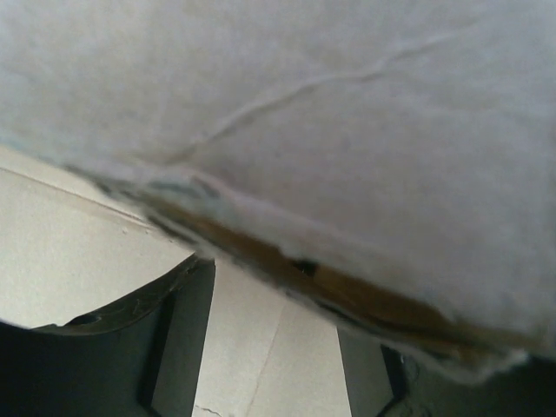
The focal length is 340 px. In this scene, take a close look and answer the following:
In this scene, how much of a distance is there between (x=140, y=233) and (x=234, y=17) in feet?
0.50

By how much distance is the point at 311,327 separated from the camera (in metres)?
0.21

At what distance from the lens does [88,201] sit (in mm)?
216

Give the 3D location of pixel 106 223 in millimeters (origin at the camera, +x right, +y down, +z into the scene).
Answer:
(-106, 7, 215)

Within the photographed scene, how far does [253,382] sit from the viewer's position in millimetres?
206

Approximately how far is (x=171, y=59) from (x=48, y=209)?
125 millimetres

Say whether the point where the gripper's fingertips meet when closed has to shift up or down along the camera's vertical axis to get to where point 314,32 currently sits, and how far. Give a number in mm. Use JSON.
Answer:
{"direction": "up", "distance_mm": 135}

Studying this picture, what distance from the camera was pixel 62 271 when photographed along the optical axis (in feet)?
0.70

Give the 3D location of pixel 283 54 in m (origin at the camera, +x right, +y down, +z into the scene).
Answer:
(0.007, -0.103, 0.221)

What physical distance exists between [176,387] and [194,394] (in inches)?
0.95

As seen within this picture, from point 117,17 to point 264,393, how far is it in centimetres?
25.6

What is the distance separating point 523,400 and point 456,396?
1.5 centimetres

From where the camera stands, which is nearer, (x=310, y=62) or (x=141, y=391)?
(x=141, y=391)

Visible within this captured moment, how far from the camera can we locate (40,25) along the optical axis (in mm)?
219

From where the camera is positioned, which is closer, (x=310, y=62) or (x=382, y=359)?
(x=382, y=359)

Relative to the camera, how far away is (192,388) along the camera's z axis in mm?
113

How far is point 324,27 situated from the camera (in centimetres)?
22.0

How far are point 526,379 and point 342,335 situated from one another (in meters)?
0.09

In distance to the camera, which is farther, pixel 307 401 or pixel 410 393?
pixel 307 401

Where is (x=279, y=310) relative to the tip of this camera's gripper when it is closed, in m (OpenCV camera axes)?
(0.006, 0.042, 0.060)

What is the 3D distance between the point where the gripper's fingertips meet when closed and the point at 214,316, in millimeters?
83

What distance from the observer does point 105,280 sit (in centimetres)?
21.2

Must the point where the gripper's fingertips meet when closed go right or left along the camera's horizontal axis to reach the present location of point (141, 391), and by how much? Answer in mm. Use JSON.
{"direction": "left", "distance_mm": 26}

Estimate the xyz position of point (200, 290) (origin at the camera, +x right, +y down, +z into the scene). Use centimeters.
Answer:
(-2.7, 2.8, 12.4)

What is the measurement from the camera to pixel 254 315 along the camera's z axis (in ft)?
0.69
